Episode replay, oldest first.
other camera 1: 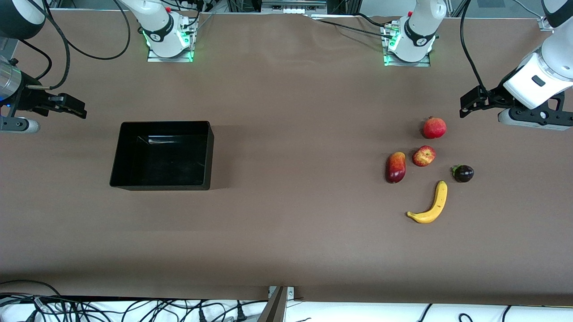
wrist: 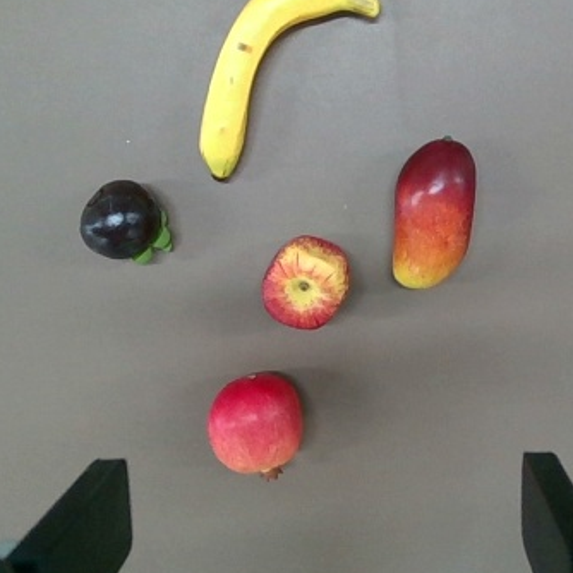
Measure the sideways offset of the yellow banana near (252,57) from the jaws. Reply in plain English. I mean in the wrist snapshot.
Best guess: 3.3 inches left.
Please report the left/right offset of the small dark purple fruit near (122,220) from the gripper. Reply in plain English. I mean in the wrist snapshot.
It's 7.2 inches left.
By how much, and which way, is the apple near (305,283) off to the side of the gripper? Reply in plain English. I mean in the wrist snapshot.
I'd say 1.6 inches left.
